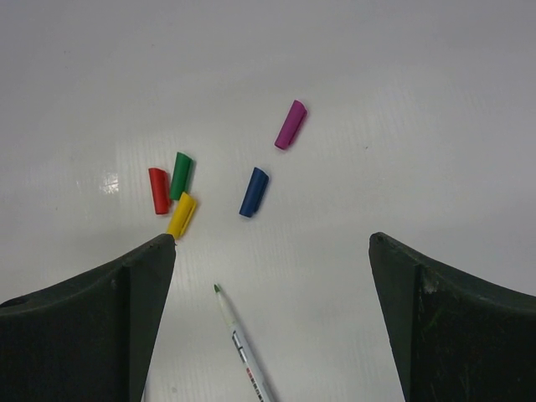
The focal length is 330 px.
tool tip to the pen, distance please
15.8cm
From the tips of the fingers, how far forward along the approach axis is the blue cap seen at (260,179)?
10.8cm
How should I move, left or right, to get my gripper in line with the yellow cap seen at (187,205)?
left
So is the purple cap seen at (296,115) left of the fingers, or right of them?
right
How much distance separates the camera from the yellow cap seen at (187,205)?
28.3cm
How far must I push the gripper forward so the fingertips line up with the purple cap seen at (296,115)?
15.1cm
